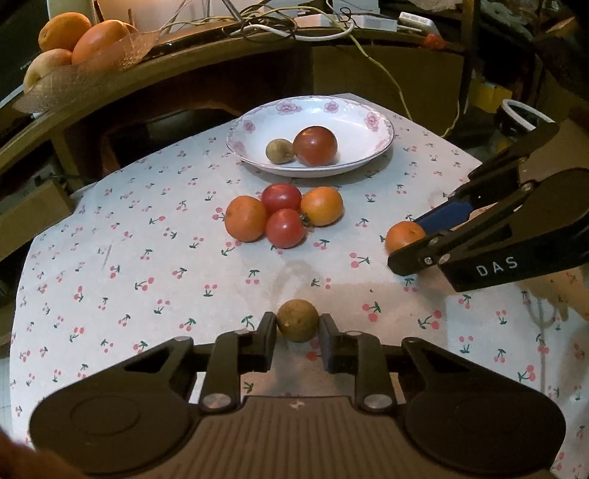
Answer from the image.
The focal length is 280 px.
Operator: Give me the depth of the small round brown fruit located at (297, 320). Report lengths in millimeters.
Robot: approx. 144 mm
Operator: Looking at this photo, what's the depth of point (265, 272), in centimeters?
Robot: approx. 20.0 cm
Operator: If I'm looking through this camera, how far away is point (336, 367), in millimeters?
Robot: approx. 101 mm
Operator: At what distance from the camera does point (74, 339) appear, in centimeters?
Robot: approx. 16.4 cm
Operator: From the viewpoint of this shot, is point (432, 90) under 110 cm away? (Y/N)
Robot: Y
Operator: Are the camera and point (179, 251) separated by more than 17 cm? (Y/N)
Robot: Y
